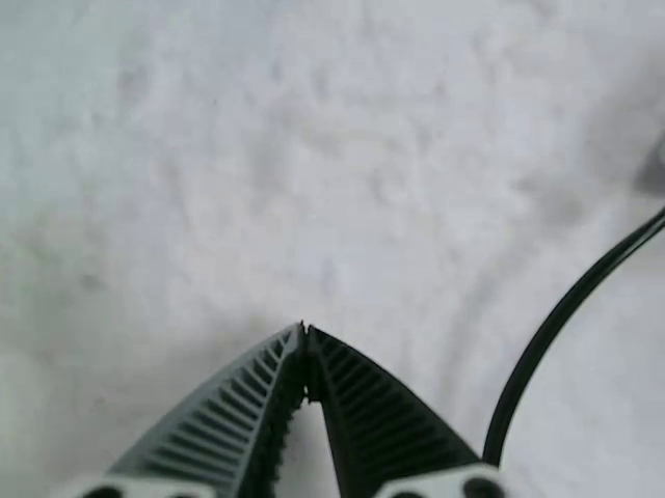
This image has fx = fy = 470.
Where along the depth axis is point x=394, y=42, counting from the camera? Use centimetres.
That's 13.7 centimetres.

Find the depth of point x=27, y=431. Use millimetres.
Estimated at 137 millimetres.

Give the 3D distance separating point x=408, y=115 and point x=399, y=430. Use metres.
They're about 0.085 metres apart.

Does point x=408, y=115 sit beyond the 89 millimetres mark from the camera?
Yes

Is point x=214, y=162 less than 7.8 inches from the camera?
Yes

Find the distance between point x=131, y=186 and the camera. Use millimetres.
143 millimetres from the camera.

